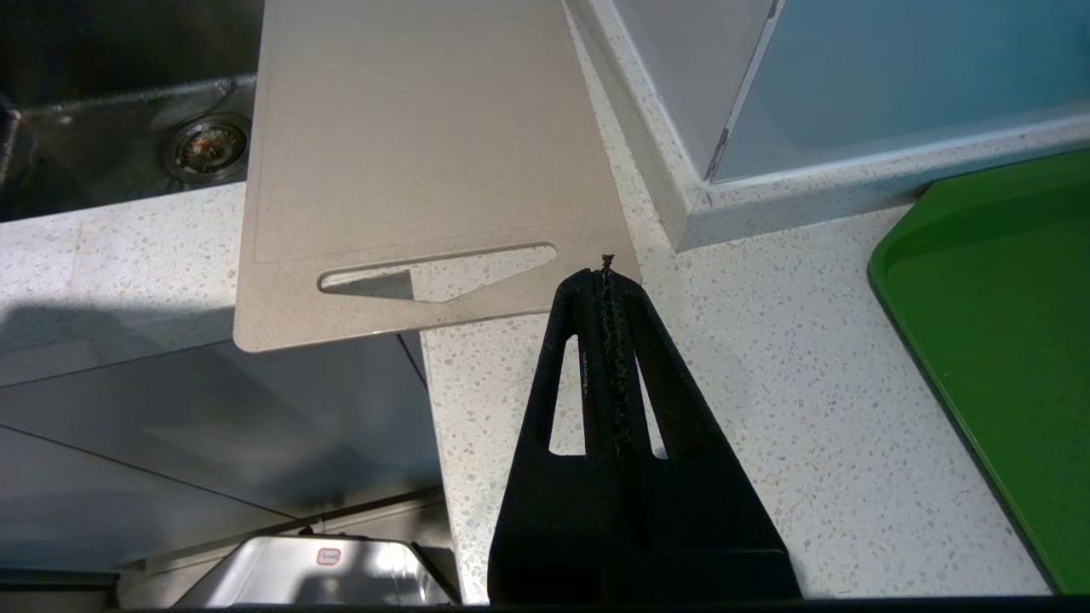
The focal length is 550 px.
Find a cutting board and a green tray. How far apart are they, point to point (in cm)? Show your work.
Cutting board: at (429, 160), depth ≈ 36.4 cm
Green tray: at (982, 258), depth ≈ 32.6 cm
Gap across the image ≈ 34.6 cm
Depth gap = 36.4 − 32.6 = 3.8 cm
Total distance = √(gap across the image² + depth gap²) = √(34.6² + 3.8²) = 34.8 cm
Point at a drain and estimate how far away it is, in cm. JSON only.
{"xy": [206, 146], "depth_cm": 66.2}
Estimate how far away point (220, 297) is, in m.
0.32
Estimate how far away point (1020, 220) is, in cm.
33.0
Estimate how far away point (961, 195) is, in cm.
31.6
